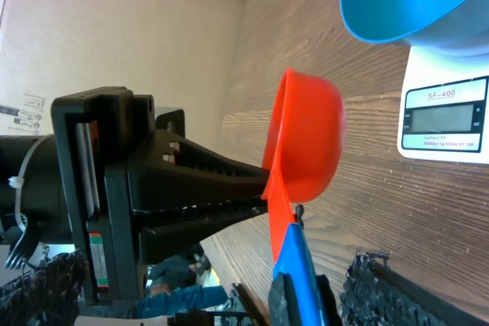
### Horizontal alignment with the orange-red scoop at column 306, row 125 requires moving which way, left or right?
Right

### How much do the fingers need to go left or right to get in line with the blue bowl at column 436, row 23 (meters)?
Right: 0.13 meters

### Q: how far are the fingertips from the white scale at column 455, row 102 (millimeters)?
248 millimeters

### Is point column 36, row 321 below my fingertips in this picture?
Yes

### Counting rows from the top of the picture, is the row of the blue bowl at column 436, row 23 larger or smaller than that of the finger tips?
Smaller

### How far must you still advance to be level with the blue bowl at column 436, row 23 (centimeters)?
12 centimeters

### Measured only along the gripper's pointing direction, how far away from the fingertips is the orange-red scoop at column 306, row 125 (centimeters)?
4 centimeters

